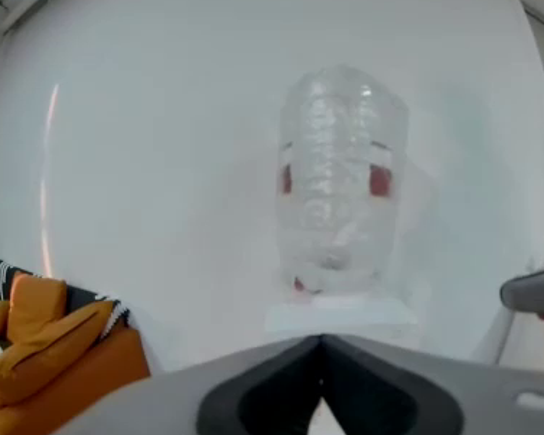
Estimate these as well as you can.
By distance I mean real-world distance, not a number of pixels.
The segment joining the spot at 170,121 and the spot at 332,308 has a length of 84 cm.
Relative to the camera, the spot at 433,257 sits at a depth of 63 cm.
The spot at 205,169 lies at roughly 76 cm from the camera.
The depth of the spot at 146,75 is 80 cm.
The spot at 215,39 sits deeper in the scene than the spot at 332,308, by 31 cm.
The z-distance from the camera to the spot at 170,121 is 78 cm.
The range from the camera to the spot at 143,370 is 87 cm.
